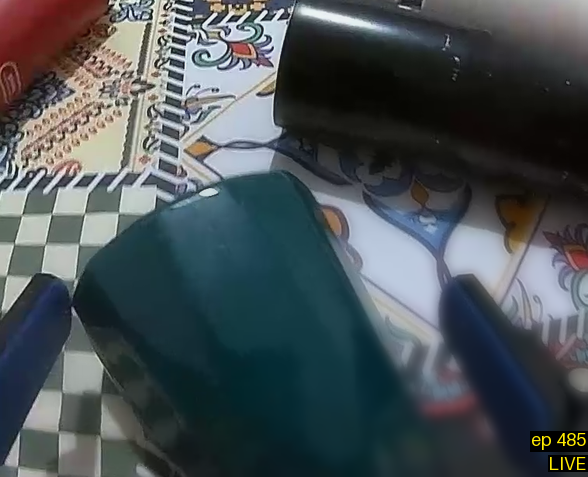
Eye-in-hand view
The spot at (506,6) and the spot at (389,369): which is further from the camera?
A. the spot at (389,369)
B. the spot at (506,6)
B
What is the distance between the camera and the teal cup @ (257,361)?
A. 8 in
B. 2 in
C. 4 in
C
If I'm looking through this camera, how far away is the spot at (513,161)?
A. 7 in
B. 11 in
A
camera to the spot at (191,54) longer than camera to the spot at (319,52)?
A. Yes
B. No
A
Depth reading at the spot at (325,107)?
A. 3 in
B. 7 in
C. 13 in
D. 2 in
B
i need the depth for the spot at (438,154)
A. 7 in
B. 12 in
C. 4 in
A
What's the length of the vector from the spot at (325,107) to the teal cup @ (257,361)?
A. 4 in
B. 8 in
A
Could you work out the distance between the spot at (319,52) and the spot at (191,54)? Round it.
4 in.
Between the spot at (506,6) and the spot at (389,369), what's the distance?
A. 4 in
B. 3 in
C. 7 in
C
